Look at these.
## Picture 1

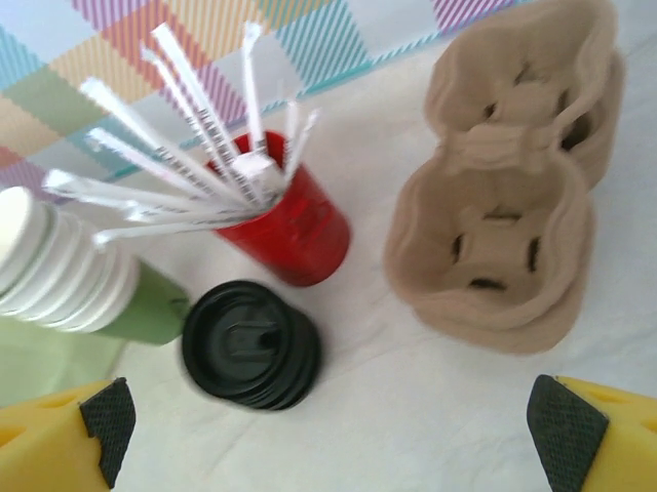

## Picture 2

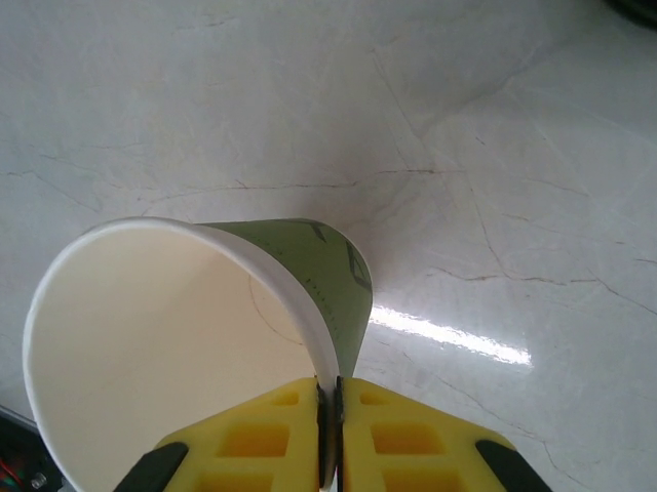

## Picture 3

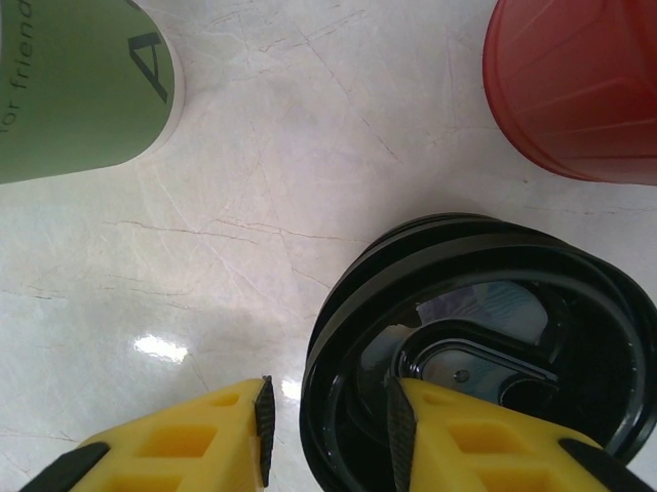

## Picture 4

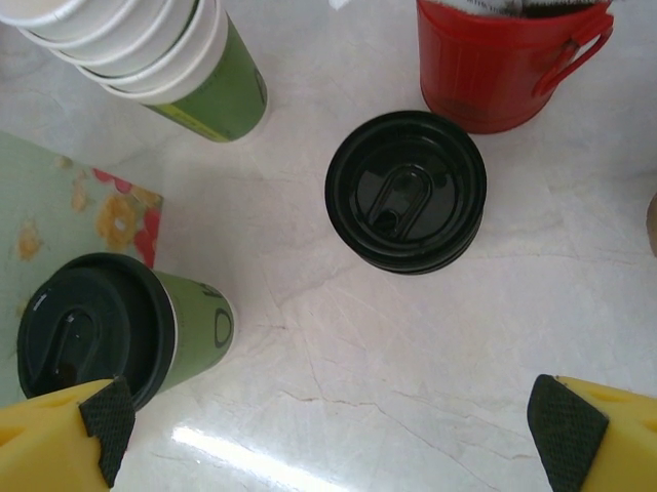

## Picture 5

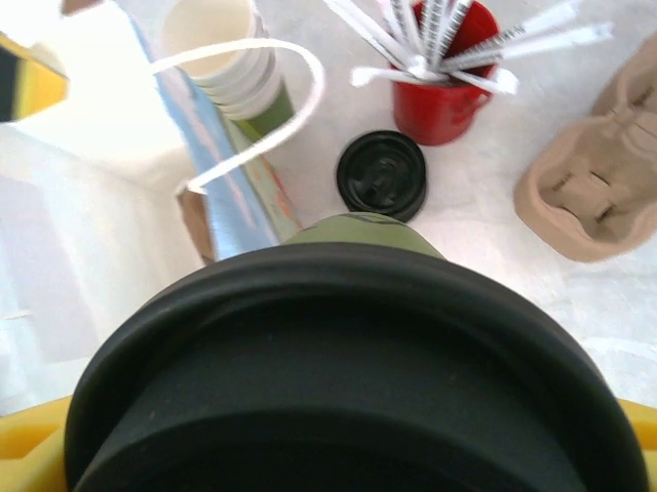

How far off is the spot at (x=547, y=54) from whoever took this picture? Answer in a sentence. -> Measured from the camera, the spot at (x=547, y=54) is 44.3 centimetres away.
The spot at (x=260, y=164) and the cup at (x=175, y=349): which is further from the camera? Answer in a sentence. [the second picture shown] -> Out of the spot at (x=260, y=164) and the cup at (x=175, y=349), the one further from the camera is the spot at (x=260, y=164).
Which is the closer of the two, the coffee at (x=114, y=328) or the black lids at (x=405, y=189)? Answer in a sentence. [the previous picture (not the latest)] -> Depth-wise, of the coffee at (x=114, y=328) and the black lids at (x=405, y=189), the nearer is the coffee.
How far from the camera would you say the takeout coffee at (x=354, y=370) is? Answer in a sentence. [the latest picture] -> The range from the camera to the takeout coffee at (x=354, y=370) is 4.9 centimetres.
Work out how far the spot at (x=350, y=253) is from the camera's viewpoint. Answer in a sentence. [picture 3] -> Seen from the camera, the spot at (x=350, y=253) lies at a depth of 17.0 centimetres.
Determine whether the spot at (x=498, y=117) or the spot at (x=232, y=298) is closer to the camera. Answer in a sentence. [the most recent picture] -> Between the spot at (x=498, y=117) and the spot at (x=232, y=298), the lens is nearest to the spot at (x=232, y=298).
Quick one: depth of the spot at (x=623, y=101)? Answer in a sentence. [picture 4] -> The distance from the camera to the spot at (x=623, y=101) is 25.8 centimetres.
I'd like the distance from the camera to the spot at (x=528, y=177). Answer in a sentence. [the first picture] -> The spot at (x=528, y=177) has a depth from the camera of 22.9 centimetres.
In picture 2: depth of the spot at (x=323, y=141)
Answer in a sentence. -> As far as I can tell, the spot at (x=323, y=141) is 19.2 centimetres from the camera.
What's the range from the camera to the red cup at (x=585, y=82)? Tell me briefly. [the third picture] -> The depth of the red cup at (x=585, y=82) is 8.6 centimetres.
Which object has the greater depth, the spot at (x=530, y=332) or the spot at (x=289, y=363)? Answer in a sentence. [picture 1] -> When the spot at (x=530, y=332) and the spot at (x=289, y=363) are compared by camera distance, the farther is the spot at (x=289, y=363).
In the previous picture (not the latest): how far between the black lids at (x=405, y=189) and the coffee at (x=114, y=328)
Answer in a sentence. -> The actual distance between the black lids at (x=405, y=189) and the coffee at (x=114, y=328) is close to 17.4 centimetres.
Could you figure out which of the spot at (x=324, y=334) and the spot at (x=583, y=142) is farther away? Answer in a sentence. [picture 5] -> Ranking the spot at (x=324, y=334) and the spot at (x=583, y=142) by depth, the farther comes out as the spot at (x=583, y=142).
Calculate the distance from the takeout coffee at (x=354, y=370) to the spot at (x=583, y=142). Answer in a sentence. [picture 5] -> Measured point to point, the takeout coffee at (x=354, y=370) and the spot at (x=583, y=142) are 39.1 centimetres apart.
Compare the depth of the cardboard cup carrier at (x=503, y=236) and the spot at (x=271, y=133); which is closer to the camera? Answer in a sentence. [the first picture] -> The cardboard cup carrier at (x=503, y=236) and the spot at (x=271, y=133) differ in depth, and the closer of them is the cardboard cup carrier at (x=503, y=236).
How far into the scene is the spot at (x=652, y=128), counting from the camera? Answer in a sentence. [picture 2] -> Looking through the camera, the spot at (x=652, y=128) is about 14.6 centimetres away.
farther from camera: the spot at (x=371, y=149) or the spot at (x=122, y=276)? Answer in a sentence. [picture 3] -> Ranking the spot at (x=371, y=149) and the spot at (x=122, y=276) by depth, the farther comes out as the spot at (x=122, y=276).
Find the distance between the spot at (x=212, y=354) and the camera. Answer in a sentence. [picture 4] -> The camera is separated from the spot at (x=212, y=354) by 26.1 centimetres.
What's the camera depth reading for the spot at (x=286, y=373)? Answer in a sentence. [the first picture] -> The spot at (x=286, y=373) has a depth from the camera of 29.1 centimetres.
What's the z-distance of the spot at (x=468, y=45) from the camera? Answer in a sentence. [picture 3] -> From where the picture was taken, the spot at (x=468, y=45) is about 14.7 centimetres away.
